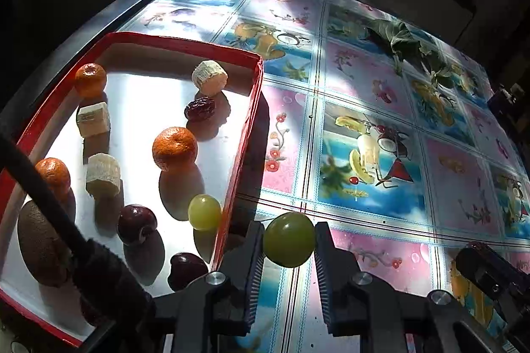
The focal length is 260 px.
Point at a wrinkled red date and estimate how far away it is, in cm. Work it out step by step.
Position in the image: (198, 110)
Edge pixels: (184, 114), (215, 104)
Apparent span = √((215 − 184)² + (114 − 104)²) = 33 px
True span ≈ 2.9 cm
Depth = focal length × true span / apparent span = 260 × 2.9 / 33 = 22.8 cm
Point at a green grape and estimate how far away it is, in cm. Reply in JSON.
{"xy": [290, 233], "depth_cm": 10.9}
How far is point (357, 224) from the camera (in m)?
0.217
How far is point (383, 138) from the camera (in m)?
0.285
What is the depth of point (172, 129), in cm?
18.0
